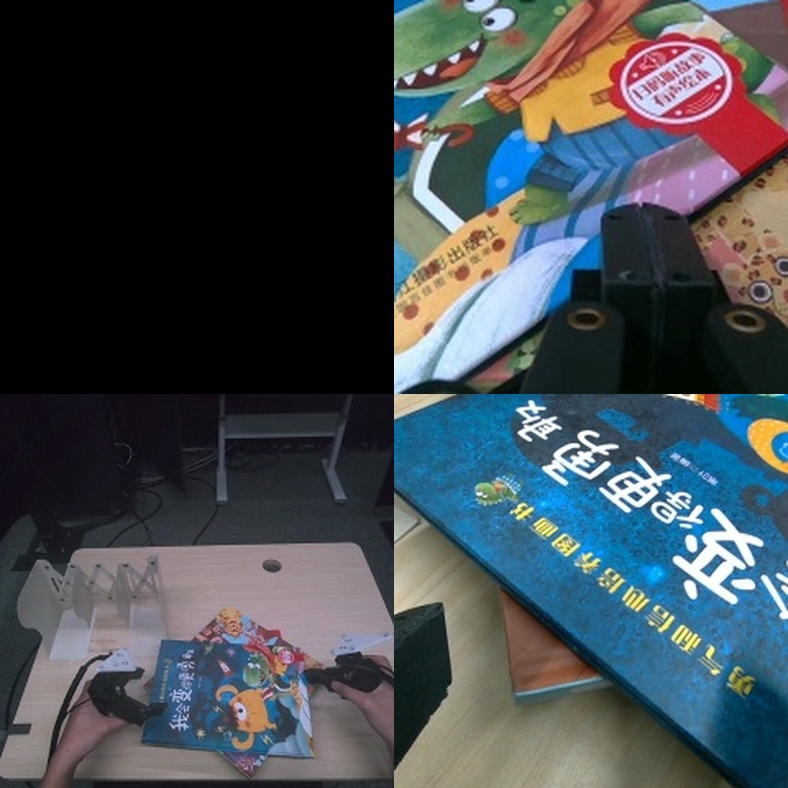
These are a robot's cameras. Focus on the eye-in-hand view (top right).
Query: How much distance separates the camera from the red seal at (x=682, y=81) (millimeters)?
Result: about 124 mm
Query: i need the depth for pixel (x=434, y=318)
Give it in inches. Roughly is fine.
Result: about 4 in
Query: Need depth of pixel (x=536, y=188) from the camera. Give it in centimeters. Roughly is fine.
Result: about 11 cm
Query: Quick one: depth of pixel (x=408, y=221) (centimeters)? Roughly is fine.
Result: about 10 cm
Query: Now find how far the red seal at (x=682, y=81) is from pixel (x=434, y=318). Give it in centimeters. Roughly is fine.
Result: about 8 cm
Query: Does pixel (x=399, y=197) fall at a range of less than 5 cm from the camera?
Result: no
